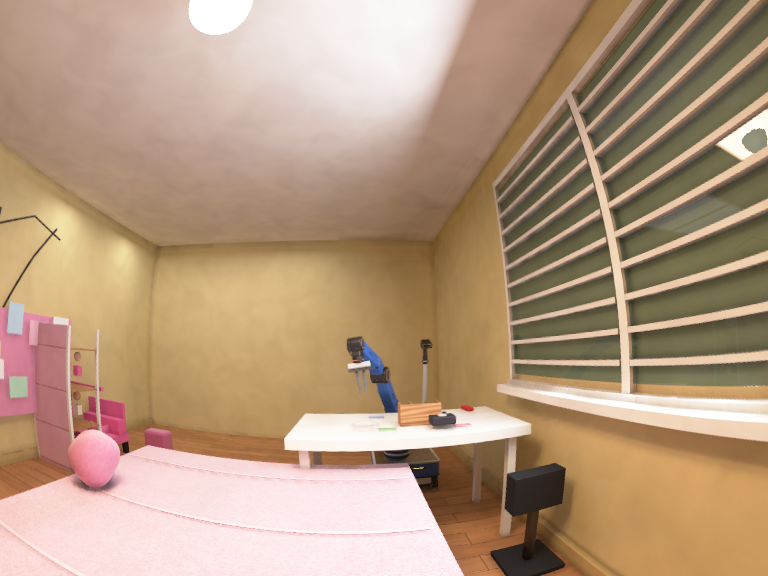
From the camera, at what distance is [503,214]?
218.8 centimetres

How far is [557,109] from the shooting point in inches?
55.05

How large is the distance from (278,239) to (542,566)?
443.6 centimetres

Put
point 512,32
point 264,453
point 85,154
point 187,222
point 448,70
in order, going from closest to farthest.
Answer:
point 512,32 < point 448,70 < point 85,154 < point 264,453 < point 187,222

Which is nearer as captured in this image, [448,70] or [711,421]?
[711,421]

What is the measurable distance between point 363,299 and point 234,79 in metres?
3.196

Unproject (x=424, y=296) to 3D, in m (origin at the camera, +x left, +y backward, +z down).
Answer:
(-0.544, -4.423, 0.114)

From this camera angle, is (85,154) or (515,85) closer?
(515,85)

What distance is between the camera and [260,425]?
12.847 feet

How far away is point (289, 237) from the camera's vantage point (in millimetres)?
4283

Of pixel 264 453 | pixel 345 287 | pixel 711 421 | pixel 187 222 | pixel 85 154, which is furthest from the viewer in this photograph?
pixel 345 287

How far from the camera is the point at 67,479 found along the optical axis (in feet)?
2.496

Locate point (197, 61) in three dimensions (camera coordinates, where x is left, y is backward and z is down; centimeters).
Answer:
(102.8, -131.8, -124.8)

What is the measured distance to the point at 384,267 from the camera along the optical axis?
175.35 inches

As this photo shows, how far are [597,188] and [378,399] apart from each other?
11.873 feet

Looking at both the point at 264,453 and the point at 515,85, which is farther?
the point at 264,453

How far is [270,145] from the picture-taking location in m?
2.240

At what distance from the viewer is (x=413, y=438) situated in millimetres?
1520

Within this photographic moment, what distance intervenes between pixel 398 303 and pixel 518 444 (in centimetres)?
267.5

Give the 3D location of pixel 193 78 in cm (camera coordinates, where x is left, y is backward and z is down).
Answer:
(111.3, -143.6, -122.4)

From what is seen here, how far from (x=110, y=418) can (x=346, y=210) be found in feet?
11.212

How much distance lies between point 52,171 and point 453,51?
3.540 meters

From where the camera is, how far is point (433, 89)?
1732mm
